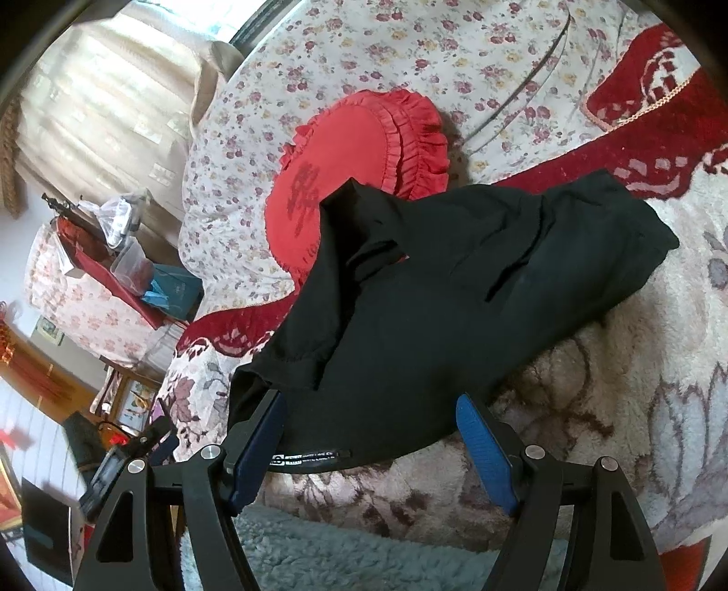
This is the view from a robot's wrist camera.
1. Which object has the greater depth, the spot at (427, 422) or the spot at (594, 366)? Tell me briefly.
The spot at (427, 422), it's more distant.
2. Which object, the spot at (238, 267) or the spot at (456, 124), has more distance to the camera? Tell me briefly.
The farther one is the spot at (238, 267).
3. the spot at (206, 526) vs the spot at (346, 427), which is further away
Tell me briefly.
The spot at (346, 427), it's more distant.
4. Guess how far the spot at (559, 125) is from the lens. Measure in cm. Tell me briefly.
Its depth is about 28.5 centimetres.
